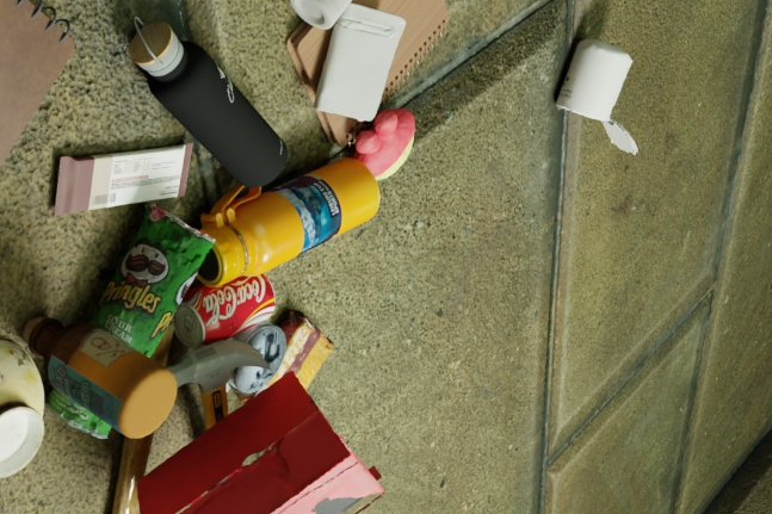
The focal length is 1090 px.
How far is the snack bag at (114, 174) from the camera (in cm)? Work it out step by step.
Opposite edges: (55, 187), (188, 173)
Real size across the view ~ 12.3 cm
Size in the image = sqrt((188 - 55)**2 + (187 - 173)**2) = 134 px
Depth = focal length * real size / size in the image = 1090 * 12.3 / 134 = 100.1 cm
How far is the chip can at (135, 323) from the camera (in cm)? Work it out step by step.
Opposite edges: (183, 221), (75, 427)
Real size across the view ~ 22.2 cm
Size in the image = sqrt((183 - 75)**2 + (427 - 221)**2) = 233 px
Depth = focal length * real size / size in the image = 1090 * 22.2 / 233 = 103.9 cm
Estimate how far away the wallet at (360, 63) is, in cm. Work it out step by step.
Opposite edges: (375, 9), (340, 115)
Real size across the view ~ 11.6 cm
Size in the image = sqrt((375 - 340)**2 + (115 - 9)**2) = 112 px
Depth = focal length * real size / size in the image = 1090 * 11.6 / 112 = 112.9 cm
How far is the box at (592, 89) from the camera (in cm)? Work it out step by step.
Opposite edges: (618, 48), (619, 149)
Real size across the view ~ 14.3 cm
Size in the image = sqrt((619 - 618)**2 + (149 - 48)**2) = 101 px
Depth = focal length * real size / size in the image = 1090 * 14.3 / 101 = 154.3 cm
